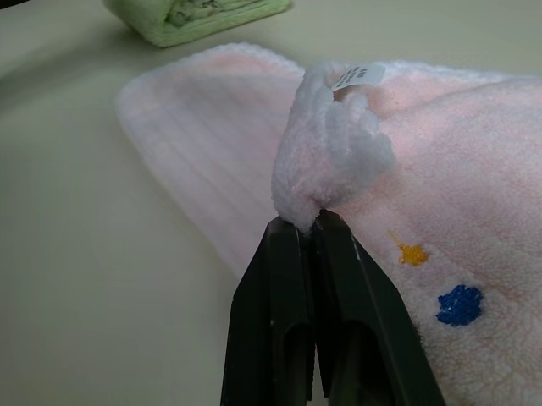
Compute the depth of pixel (159, 84) in camera coordinates.
1. 246 mm 2. 363 mm
1.

How far are pixel (439, 221) and pixel (266, 247) from each other?
1. 115 mm 2. 54 mm 3. 244 mm 4. 520 mm
2.

Is pixel (439, 221) more than 50 mm from where the picture was taken?
1. Yes 2. No
1.

Report the depth value at pixel (266, 247).
1. 71 mm 2. 105 mm 3. 155 mm 4. 48 mm
1.

